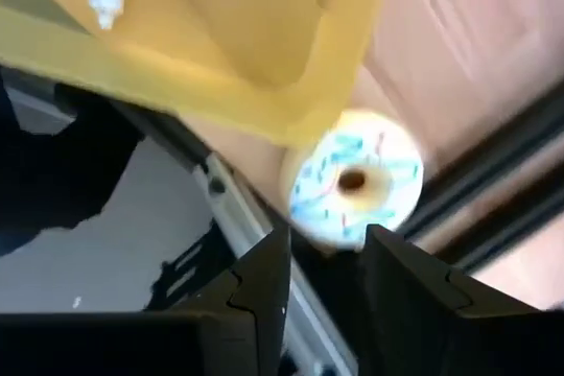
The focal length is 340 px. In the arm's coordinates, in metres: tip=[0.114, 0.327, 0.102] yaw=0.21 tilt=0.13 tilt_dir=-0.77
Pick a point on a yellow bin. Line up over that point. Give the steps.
Yellow bin: at (231, 63)
Where the gripper would land: (312, 155)
Offset right in the picture ≈ -0.041 m
Offset up in the picture ≈ 0.042 m
Picture right, in the arm's axes = (cos(yaw), sin(yaw)) = (cos(0.21), sin(0.21)) = (0.978, 0.208)
Picture up, in the arm's axes = (-sin(yaw), cos(yaw)) = (-0.208, 0.978)
Move = offset right × picture right + offset up × picture up = -0.041 × (0.978, 0.208) + 0.042 × (-0.208, 0.978) = (-0.049, 0.033) m
New position = tip + move = (0.114, 0.327) + (-0.049, 0.033) = (0.065, 0.360) m
Distance to move = √((-0.049)² + 0.033²) = 0.059 m
Already lined up (within 0.02 m)? 0.059 ≥ 0.02, so no
